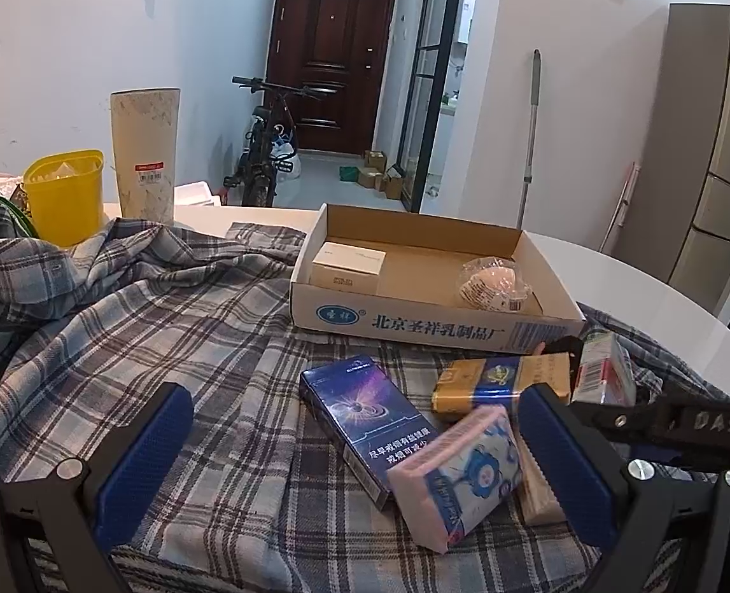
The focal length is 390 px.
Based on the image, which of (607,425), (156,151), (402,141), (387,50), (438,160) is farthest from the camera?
(387,50)

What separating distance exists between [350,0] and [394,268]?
405.1 centimetres

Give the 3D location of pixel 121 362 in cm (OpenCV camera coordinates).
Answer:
(-17.2, 5.0, 23.8)

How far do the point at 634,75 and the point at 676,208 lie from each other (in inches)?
25.93

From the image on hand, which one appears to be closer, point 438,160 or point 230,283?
point 230,283

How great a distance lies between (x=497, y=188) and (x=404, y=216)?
1.30 metres

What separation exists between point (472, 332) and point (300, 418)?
0.478 ft

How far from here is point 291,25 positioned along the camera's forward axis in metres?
3.24

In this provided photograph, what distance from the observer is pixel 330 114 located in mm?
3817

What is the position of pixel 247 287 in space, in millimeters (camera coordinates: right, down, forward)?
(-105, -7, 339)

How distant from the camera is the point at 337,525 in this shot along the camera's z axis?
17.5 centimetres

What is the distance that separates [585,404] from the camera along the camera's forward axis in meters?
0.18

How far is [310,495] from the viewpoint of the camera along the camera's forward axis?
18.9 cm

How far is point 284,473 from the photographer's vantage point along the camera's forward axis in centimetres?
18.8

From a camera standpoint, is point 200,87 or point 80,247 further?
point 200,87

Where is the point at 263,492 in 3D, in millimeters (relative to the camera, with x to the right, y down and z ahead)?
(-51, 100, 176)

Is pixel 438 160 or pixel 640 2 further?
pixel 438 160

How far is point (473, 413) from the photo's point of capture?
0.638ft

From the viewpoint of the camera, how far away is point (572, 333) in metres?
0.29

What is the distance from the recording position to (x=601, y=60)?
4.165ft

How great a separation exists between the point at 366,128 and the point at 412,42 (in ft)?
4.15

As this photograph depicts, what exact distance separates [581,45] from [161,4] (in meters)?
1.70

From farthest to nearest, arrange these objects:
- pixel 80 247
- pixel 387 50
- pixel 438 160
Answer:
pixel 387 50 > pixel 438 160 > pixel 80 247
